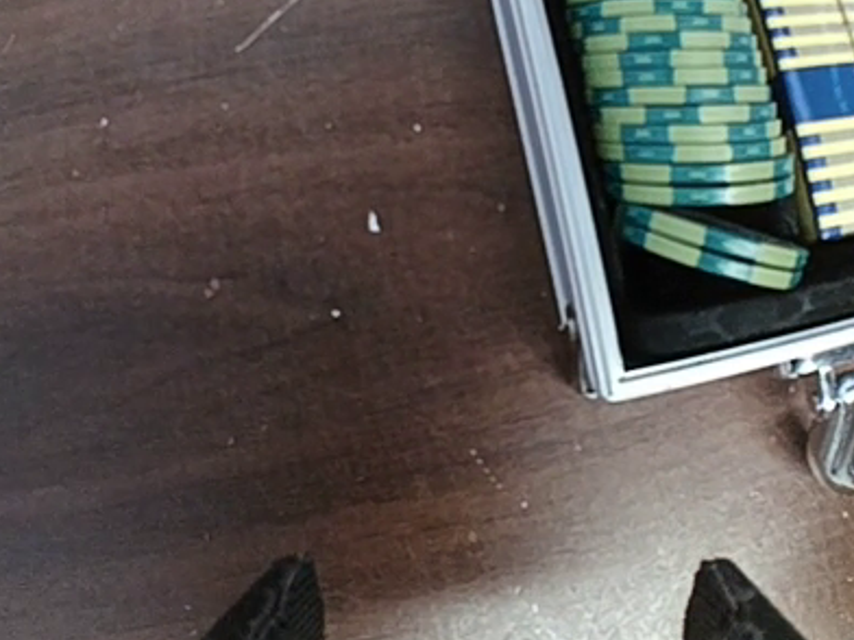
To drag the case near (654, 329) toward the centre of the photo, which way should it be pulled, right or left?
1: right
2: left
2: left
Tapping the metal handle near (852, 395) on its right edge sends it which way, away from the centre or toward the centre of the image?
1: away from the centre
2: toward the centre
2: toward the centre
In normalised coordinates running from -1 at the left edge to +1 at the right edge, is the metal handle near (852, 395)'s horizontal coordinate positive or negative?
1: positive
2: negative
1: positive
